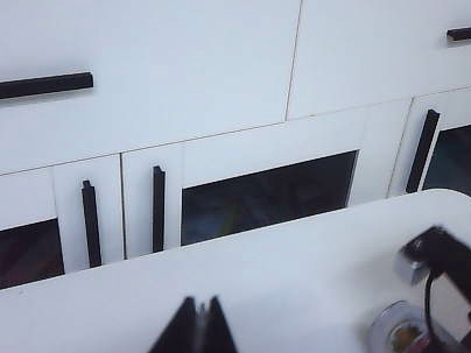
How far away from the fingertips is the handle at pixel 57,84? -> Approx. 0.431 metres.
